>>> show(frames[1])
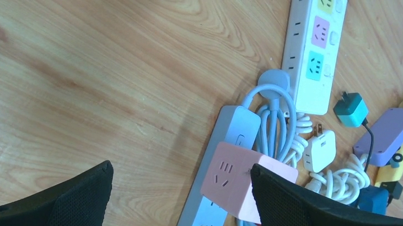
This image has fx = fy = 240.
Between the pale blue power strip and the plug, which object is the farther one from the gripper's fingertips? plug
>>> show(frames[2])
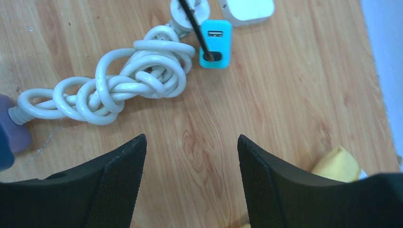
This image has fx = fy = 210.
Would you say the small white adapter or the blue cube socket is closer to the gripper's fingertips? blue cube socket
